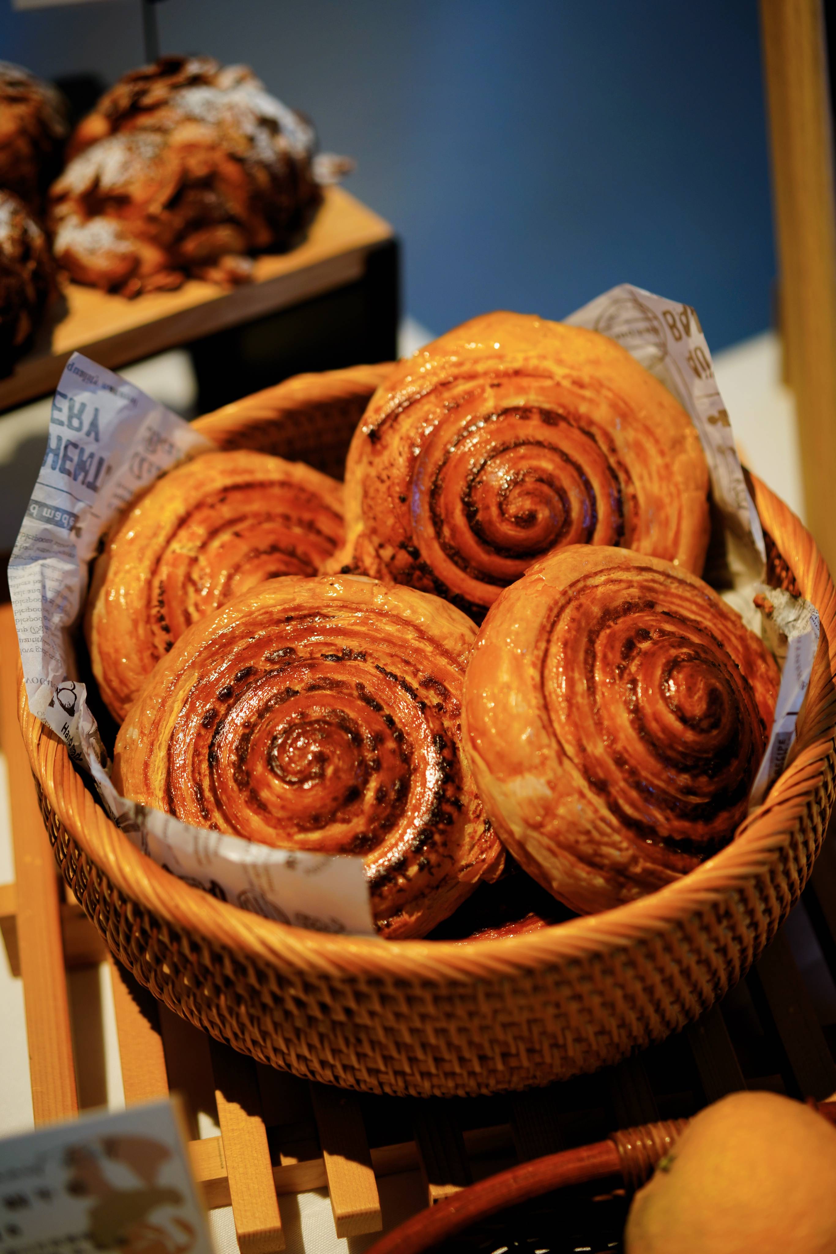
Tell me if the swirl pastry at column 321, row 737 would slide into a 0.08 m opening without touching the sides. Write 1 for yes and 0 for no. 0
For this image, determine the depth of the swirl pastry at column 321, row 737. The z-distance from the camera to the swirl pastry at column 321, row 737 is 0.389 m.
